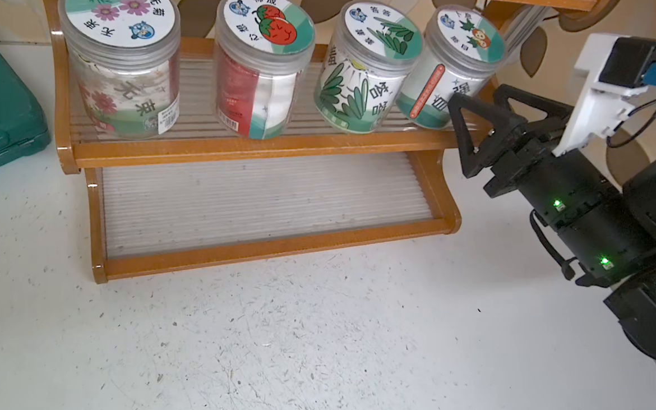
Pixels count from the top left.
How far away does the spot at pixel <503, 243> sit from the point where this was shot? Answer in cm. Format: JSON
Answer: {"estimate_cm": 63.4}
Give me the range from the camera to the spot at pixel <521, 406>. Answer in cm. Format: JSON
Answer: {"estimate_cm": 49.7}
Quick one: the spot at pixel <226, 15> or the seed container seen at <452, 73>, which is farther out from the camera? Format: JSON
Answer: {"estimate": "seed container seen at <452, 73>"}
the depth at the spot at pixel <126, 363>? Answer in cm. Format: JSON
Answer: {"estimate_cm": 35.7}
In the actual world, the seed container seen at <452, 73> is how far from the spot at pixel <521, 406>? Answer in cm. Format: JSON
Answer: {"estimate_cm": 39.4}
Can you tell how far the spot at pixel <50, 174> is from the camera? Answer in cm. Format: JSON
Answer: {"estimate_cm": 42.7}
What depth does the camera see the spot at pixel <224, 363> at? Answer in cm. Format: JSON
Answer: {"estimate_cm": 39.2}
